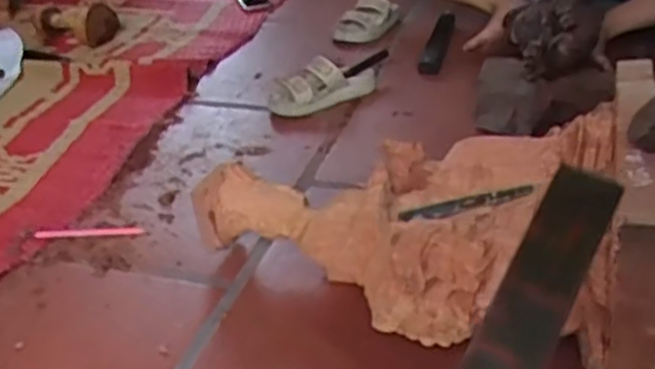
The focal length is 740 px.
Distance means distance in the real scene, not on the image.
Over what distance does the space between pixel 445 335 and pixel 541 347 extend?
23.63 inches

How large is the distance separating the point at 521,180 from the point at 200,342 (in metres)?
0.396

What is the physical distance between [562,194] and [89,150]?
119.9cm

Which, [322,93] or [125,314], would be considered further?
[322,93]

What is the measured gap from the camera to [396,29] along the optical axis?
6.119ft

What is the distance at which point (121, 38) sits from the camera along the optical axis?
1.906 metres

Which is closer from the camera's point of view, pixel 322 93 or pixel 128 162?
pixel 128 162

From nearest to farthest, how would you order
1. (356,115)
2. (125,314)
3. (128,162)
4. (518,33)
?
(125,314)
(128,162)
(356,115)
(518,33)

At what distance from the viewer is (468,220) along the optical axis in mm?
766

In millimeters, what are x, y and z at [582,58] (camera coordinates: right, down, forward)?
(428, -212, 1247)

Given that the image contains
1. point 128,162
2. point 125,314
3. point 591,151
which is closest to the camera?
point 591,151

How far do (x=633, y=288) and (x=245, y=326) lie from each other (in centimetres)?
43.5

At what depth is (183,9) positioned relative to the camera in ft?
6.598

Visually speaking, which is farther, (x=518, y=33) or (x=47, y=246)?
(x=518, y=33)

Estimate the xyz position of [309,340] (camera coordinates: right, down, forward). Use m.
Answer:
(-0.020, 0.175, 0.823)

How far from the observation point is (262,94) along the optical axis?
1475 mm

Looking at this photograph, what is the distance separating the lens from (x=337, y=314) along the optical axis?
0.843m

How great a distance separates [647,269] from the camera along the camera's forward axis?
583 mm

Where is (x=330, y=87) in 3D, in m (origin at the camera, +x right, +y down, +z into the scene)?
(0.005, -0.181, 1.372)

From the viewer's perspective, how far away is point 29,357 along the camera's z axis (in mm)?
819

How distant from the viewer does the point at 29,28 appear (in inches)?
73.24

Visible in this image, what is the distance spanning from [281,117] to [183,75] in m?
0.253

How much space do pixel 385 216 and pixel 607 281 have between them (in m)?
0.254
